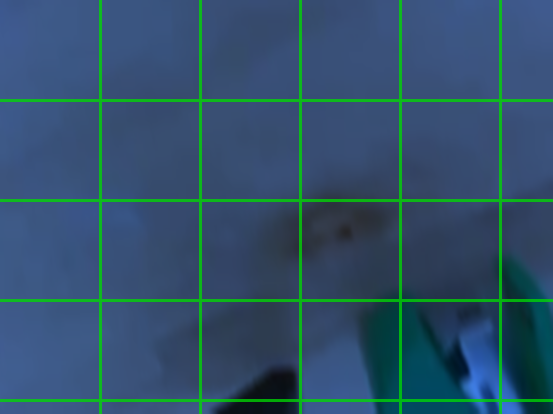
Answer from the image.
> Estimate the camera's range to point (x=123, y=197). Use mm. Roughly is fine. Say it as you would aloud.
One hundred ten millimetres.
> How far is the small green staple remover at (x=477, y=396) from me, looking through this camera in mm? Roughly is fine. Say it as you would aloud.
One hundred eight millimetres.
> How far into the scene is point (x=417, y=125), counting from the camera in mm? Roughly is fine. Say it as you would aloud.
One hundred five millimetres.
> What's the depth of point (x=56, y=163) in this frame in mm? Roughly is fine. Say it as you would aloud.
One hundred nine millimetres.
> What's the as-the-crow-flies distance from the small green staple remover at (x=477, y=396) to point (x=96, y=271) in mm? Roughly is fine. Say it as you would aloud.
Fifty-eight millimetres.
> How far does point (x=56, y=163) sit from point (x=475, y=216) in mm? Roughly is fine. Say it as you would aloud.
Fifty-eight millimetres.
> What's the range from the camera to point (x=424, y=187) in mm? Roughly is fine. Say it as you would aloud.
One hundred eight millimetres.
